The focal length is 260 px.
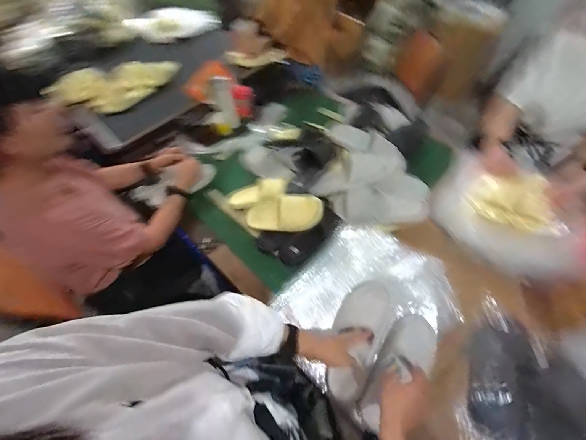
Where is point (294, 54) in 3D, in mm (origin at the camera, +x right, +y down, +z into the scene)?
(8, -805, 1249)

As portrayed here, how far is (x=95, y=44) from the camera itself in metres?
1.412

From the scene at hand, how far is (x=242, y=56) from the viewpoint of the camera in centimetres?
121.7

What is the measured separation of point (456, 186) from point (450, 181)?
0.028 m

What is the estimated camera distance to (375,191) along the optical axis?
759 mm

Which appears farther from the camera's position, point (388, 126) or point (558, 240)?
point (388, 126)

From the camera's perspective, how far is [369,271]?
2.417ft

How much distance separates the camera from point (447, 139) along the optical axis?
0.971 metres

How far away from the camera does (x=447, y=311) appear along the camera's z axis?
0.648m

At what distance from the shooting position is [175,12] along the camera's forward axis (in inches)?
56.83

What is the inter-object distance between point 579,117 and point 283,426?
1.229 meters

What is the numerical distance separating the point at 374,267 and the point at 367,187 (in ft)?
0.775

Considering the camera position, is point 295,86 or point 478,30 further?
point 478,30

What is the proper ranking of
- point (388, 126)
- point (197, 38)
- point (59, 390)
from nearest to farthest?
1. point (59, 390)
2. point (388, 126)
3. point (197, 38)

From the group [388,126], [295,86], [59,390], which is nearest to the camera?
[59,390]

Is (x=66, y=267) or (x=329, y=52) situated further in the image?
(x=329, y=52)

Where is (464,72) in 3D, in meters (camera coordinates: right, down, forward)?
(1.257, -1.076, 1.873)

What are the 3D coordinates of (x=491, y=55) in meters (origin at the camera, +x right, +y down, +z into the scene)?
(1.360, -1.122, 1.753)

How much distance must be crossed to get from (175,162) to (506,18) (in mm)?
2214

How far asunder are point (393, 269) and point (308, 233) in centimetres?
26.4

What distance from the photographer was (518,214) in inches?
28.60

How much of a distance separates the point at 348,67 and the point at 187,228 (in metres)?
1.938

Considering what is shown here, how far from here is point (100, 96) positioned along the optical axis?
113.7 centimetres
